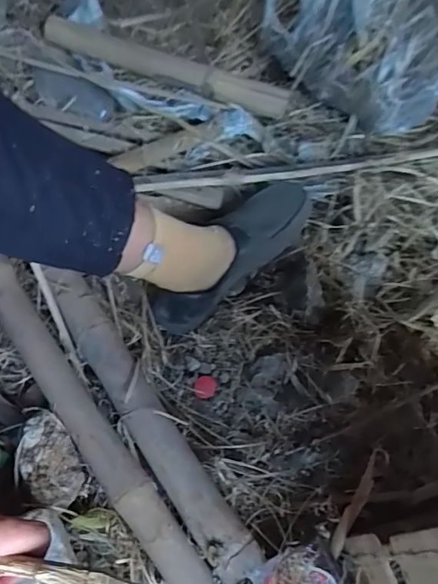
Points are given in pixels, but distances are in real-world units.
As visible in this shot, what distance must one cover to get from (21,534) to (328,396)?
48.0 centimetres

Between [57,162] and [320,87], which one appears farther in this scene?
[320,87]

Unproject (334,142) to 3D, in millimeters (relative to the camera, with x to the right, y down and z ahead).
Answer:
(166, -216, 822)

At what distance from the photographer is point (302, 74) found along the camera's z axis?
867 millimetres

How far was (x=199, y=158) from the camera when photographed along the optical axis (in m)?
0.787

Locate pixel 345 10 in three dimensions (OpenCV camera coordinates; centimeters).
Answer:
(16.6, -38.2, 79.3)

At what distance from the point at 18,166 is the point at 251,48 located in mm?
617

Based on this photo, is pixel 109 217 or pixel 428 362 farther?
pixel 428 362

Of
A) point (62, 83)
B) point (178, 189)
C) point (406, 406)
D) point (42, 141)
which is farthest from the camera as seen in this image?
point (62, 83)

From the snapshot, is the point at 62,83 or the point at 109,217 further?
the point at 62,83

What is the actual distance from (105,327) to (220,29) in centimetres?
58.1

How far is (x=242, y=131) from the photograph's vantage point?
839mm

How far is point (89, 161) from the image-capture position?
1.616 ft

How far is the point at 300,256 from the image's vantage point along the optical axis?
0.759m

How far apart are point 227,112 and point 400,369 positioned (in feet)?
1.620

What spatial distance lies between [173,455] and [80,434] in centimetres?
11.1

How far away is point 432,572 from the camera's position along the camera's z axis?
0.380m

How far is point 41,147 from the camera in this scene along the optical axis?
0.444 meters

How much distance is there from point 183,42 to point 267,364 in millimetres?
620

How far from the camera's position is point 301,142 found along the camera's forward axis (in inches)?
33.13

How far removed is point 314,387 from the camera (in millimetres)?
649

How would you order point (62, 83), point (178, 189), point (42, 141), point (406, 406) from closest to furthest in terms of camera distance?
point (42, 141) → point (406, 406) → point (178, 189) → point (62, 83)

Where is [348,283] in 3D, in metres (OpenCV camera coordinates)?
(0.182, -0.003, 0.752)
